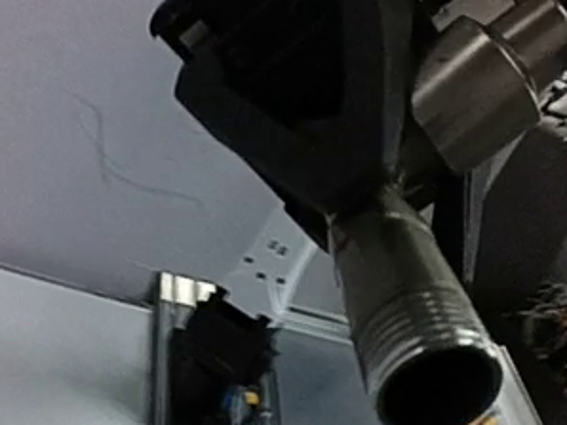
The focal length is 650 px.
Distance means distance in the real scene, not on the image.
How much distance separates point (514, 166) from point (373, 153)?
1.364m

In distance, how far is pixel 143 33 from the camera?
2.078ft

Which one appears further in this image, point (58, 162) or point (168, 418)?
point (58, 162)

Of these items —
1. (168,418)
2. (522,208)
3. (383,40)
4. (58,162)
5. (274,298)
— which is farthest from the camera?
(522,208)

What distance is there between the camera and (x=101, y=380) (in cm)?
65.1

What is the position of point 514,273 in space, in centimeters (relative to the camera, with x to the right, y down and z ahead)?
(56.5, 14.3, 151.2)

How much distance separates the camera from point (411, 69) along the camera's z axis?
13.0 centimetres

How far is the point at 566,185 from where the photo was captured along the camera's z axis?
1.490 meters

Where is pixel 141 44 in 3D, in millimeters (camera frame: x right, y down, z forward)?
(-144, -173, 640)

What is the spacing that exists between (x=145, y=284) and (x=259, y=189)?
7.61 inches

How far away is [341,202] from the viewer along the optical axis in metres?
0.112

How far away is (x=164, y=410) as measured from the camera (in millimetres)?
638

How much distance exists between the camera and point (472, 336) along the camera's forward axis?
0.274 ft

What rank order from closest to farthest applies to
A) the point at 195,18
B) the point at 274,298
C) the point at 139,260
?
the point at 195,18
the point at 274,298
the point at 139,260

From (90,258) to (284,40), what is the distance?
660mm

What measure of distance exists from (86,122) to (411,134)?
606mm

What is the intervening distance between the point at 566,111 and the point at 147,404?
1774 mm

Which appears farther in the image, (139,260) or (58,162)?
(139,260)

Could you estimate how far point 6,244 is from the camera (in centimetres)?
73.6

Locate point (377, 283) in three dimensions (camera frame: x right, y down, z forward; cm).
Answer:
(1.4, 1.0, 9.6)

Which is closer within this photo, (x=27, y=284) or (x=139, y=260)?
(x=27, y=284)

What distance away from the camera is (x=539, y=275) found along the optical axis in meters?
1.570

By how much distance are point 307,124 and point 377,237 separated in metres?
0.037
